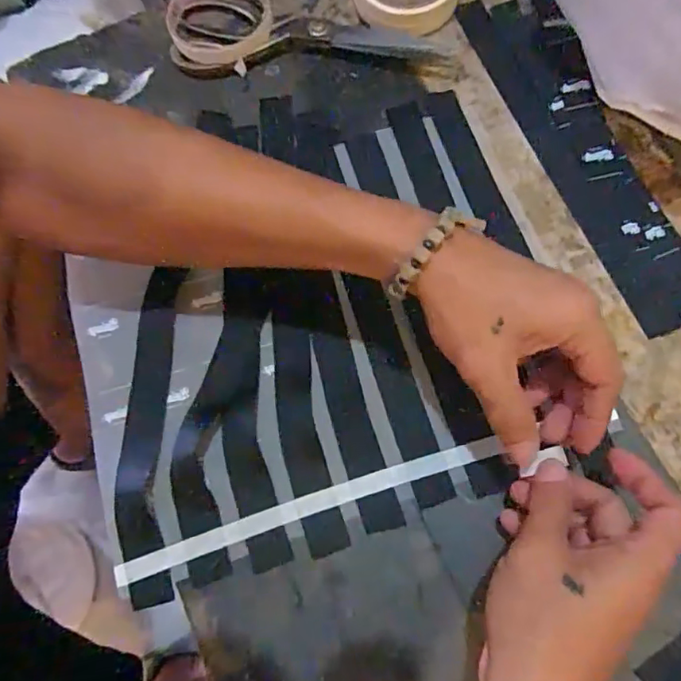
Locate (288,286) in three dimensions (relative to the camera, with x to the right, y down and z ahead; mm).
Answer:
(-35, -37, 383)

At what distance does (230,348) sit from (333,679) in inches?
8.40

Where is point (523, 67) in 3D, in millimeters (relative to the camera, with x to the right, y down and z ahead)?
(149, -221, 435)

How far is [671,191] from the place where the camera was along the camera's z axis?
1.299ft

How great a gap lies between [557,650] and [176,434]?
0.250 meters

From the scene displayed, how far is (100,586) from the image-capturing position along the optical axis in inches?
27.15

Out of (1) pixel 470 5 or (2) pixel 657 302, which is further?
(1) pixel 470 5

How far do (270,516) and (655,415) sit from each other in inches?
10.17

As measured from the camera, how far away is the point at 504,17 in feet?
1.486

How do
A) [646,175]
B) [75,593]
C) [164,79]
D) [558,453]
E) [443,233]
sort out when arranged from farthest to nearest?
[75,593] > [164,79] > [646,175] > [558,453] > [443,233]

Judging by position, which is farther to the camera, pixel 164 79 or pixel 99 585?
pixel 99 585

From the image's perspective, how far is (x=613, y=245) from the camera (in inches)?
15.20

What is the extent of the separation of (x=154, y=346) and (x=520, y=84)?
34.9 cm

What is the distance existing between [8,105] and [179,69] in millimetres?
196

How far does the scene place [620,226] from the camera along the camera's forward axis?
386 millimetres

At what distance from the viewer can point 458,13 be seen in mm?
458

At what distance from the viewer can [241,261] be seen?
1.050 ft

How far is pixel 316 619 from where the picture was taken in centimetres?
32.4

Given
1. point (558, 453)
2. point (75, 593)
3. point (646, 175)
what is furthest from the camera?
point (75, 593)

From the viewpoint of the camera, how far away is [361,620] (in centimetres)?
32.3

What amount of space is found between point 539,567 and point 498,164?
29.4cm

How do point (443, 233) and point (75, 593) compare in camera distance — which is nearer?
point (443, 233)

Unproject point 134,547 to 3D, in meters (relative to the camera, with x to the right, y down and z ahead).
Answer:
(-0.125, 0.128, 0.337)
